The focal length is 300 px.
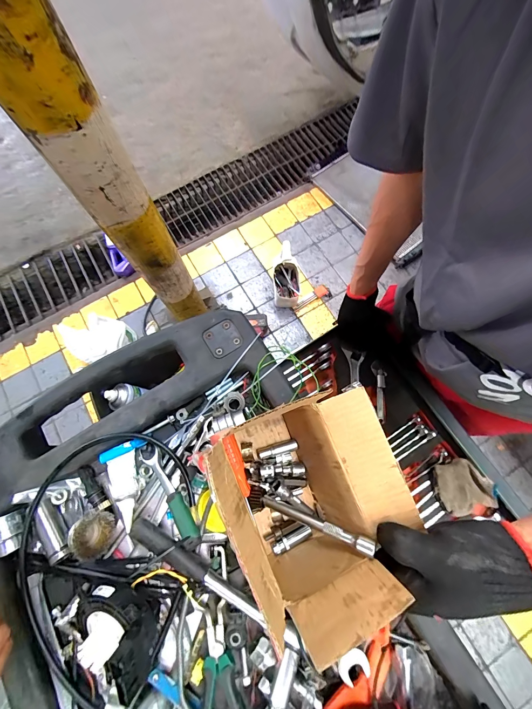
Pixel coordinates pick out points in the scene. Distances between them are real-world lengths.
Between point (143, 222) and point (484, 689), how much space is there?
3.157 ft

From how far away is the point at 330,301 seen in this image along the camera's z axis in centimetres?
152.5

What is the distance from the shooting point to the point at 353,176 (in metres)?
1.67

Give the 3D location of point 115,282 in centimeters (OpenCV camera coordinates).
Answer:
(-81.0, -38.8, 162.3)

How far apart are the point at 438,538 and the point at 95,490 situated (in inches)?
15.86

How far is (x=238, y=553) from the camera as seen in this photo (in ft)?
0.72

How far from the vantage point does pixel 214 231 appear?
1.68m

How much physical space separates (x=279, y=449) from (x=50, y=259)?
1.98 meters

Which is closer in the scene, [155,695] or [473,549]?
[473,549]

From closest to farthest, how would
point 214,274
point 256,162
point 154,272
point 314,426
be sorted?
point 314,426 → point 154,272 → point 214,274 → point 256,162

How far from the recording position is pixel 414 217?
0.49 metres

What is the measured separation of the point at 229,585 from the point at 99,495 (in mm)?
203

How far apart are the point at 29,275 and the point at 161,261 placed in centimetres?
140.5

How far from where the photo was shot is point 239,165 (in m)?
1.82

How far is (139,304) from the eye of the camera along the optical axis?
5.508 ft

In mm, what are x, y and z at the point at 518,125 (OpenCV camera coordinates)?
(172, -156, 205)

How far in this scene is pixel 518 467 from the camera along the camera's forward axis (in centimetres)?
131.5

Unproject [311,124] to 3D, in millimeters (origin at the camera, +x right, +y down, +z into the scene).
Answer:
(279, -1410, 1845)

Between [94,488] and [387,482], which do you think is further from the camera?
[94,488]

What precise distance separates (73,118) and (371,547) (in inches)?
27.86

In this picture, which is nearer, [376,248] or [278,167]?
[376,248]

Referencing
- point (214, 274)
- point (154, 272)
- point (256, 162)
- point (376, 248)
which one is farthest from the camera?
point (256, 162)

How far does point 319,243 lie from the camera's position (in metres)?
1.62
